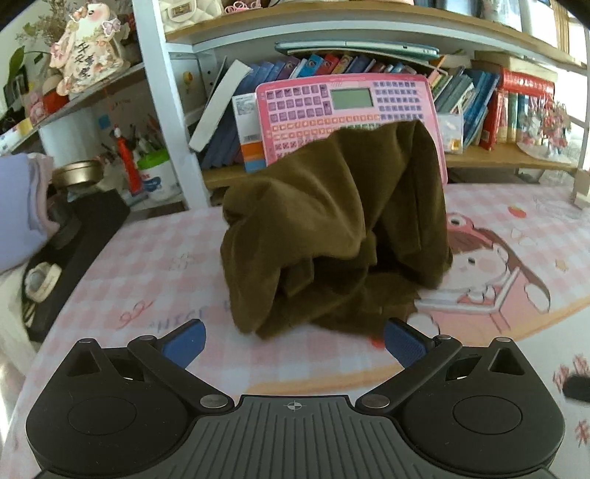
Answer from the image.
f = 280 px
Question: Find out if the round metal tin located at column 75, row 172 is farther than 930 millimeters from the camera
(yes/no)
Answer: no

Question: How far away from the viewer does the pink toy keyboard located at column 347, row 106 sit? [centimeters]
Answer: Looks like 40.1 centimeters.

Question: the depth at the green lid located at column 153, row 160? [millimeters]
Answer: 490 millimeters from the camera.

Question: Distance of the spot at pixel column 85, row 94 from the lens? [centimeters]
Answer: It's 35.7 centimeters away.

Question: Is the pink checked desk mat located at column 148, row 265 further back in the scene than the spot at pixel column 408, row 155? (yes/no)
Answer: yes

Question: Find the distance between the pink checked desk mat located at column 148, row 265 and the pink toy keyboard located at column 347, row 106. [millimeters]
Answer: 401 millimeters or so.

